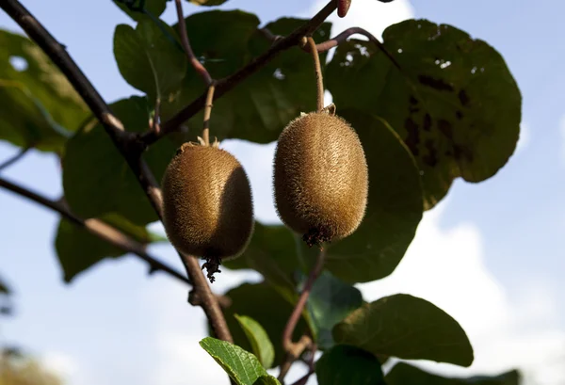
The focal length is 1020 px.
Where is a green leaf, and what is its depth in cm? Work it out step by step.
Position in the image: (435, 99)
Endpoints: (347, 42), (512, 152)
Size in the image = √((512 - 347)² + (152 - 42)²) = 198 px
Real size ≈ 9.5 cm
Distance from the camera = focal length · real size / size in the image = 1020 · 9.5 / 198 = 48.9 cm
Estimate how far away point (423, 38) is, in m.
0.472
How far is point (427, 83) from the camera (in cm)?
48.5
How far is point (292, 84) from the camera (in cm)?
49.8
